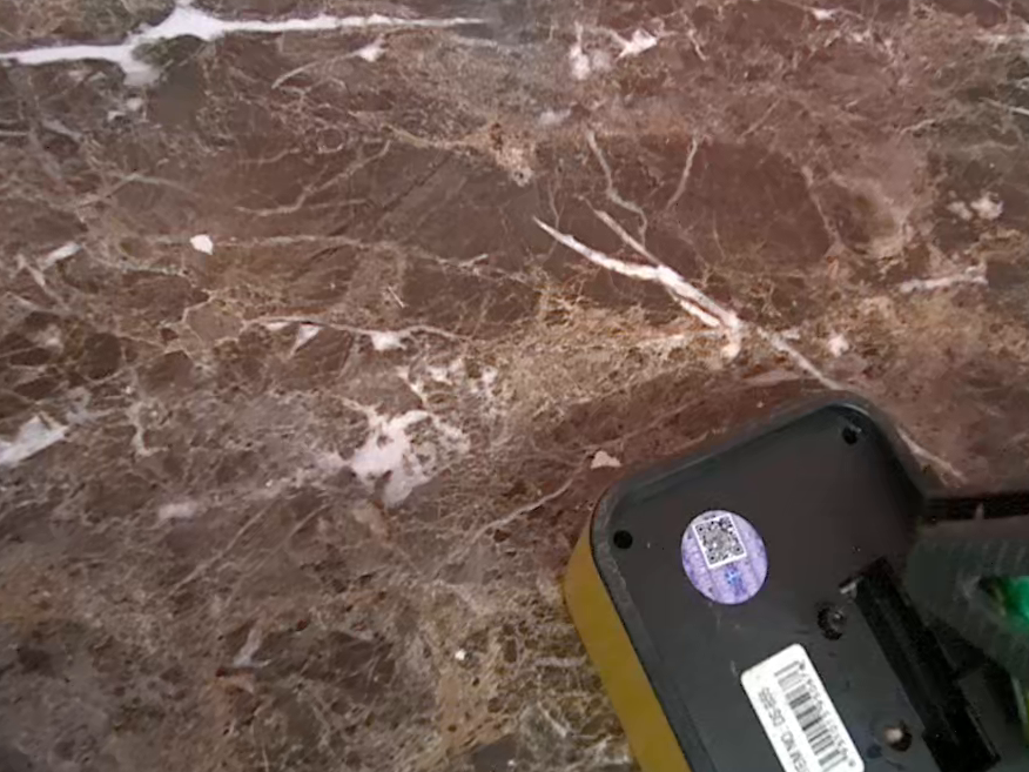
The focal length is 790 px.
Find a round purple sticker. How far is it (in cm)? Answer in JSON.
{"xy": [727, 562], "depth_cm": 20.2}
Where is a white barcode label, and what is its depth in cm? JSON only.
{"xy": [781, 685], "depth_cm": 19.3}
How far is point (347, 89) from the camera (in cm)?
27.4
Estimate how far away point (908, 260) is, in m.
0.311
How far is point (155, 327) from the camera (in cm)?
22.6
